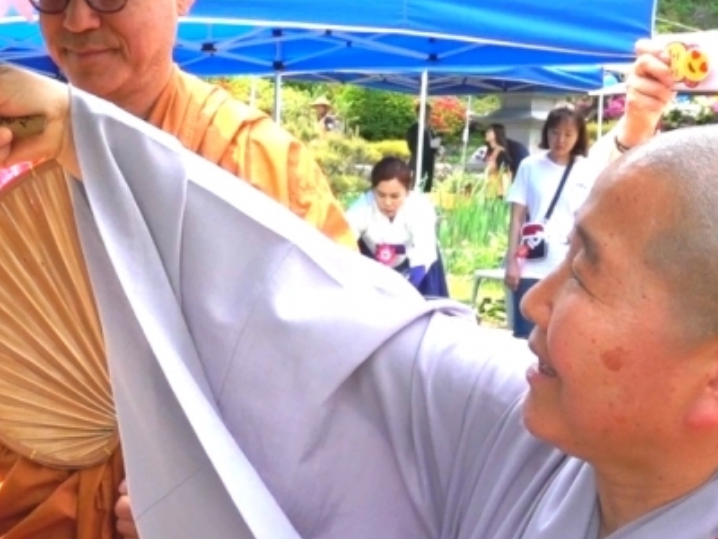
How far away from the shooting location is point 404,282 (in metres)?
1.69

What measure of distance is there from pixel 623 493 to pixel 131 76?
104 centimetres

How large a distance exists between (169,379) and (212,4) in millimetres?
4788

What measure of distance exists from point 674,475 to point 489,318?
10.2 m

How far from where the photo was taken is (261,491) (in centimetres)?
149

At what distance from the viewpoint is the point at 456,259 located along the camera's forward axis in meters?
13.3

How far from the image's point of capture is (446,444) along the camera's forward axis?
1571mm

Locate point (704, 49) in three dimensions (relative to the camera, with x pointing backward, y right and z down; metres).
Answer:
(-2.63, 0.62, -0.40)

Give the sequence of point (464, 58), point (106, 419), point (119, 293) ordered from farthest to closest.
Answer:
1. point (464, 58)
2. point (106, 419)
3. point (119, 293)

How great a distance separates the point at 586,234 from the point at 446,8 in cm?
523

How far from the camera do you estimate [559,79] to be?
551 inches

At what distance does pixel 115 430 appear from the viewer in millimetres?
1946

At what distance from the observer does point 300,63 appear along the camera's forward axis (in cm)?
1051

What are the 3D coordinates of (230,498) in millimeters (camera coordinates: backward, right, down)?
(-1471, -139, 249)

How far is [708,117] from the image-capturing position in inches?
456

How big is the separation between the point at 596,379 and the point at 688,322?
3.7 inches

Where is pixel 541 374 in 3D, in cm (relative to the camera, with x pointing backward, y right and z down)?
(-133, 17, 10)

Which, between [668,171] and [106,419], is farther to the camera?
[106,419]

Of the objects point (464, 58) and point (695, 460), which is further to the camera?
point (464, 58)

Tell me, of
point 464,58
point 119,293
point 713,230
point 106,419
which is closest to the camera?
point 713,230

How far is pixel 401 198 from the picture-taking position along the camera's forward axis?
28.4 feet

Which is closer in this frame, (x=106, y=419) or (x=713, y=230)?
(x=713, y=230)

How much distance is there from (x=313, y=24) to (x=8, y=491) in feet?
14.6
